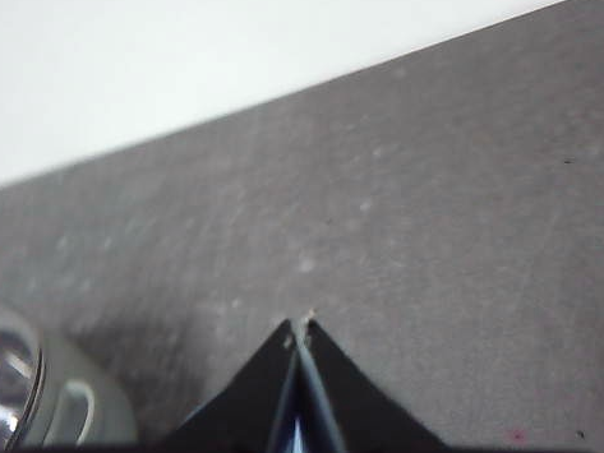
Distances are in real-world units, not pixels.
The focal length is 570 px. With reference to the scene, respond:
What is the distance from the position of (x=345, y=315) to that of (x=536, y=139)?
0.821ft

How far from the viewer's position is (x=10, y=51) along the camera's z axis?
793mm

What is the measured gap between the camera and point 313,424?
0.101 metres

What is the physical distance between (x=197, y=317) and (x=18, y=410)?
6.62 inches

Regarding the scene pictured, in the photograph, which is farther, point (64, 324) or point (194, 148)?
point (194, 148)

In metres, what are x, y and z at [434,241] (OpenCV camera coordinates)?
(0.117, 0.014, 0.507)

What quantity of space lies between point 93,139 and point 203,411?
2.872ft

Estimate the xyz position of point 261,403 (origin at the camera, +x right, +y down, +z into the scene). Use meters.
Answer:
(-0.006, 0.028, 0.090)

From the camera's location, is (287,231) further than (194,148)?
No

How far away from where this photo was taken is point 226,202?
0.673 meters

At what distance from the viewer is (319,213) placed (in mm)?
595

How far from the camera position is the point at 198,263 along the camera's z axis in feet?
2.013

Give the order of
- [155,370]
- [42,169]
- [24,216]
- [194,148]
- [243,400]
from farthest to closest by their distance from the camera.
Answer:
1. [42,169]
2. [24,216]
3. [194,148]
4. [155,370]
5. [243,400]

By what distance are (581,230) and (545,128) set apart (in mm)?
138

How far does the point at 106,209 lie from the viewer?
766mm

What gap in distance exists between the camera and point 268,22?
2.451 ft

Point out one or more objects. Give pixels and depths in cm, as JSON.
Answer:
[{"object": "steamer", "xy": [73, 410], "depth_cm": 37.5}]

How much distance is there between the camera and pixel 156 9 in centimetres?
74.3
